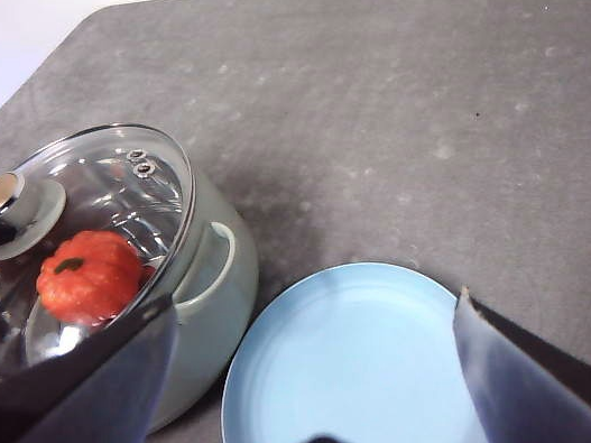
If the arm adds an item to the left end of the row formed by the steamer and the pumpkin, which one does it go next to, the pumpkin or the steamer? -> the pumpkin
If the steamer were pushed straight away from the pumpkin, which way would it move from the camera's view, right or left? -> right
